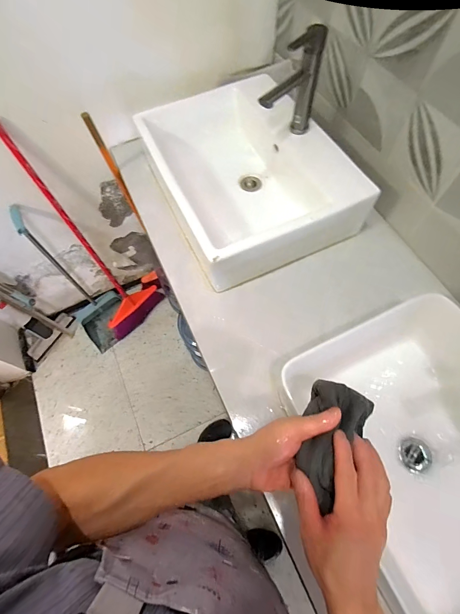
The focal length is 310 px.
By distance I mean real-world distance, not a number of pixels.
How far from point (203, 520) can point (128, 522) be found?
5.90 inches

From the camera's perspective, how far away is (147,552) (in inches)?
12.06

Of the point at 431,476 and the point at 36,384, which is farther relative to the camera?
the point at 36,384

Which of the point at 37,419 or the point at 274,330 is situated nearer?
the point at 274,330

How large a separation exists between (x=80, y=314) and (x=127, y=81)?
42.03 inches

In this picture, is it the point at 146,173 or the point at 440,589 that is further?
the point at 146,173

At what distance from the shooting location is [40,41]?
0.884m

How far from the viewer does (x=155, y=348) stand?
1535mm

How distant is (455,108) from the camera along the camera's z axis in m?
0.563

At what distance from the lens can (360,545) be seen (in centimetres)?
31.5

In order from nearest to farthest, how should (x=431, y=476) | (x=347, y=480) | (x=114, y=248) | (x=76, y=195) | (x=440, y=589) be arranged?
(x=347, y=480)
(x=440, y=589)
(x=431, y=476)
(x=76, y=195)
(x=114, y=248)

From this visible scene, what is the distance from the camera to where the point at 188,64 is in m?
1.006

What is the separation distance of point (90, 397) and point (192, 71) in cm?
137.8

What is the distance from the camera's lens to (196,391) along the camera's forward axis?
56.44 inches

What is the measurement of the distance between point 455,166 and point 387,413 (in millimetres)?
502

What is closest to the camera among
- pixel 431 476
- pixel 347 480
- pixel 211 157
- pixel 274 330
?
pixel 347 480

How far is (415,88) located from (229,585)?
33.11 inches

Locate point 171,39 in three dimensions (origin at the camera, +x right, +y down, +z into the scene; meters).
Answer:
(-0.180, -0.824, 0.955)

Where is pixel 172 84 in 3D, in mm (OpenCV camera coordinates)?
(-194, -746, 1039)

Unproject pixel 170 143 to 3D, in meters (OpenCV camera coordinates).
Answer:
(-0.169, -0.461, 0.870)

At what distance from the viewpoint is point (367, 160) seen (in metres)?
0.805

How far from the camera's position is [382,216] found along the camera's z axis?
827mm

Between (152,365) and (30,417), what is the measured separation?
2.000ft
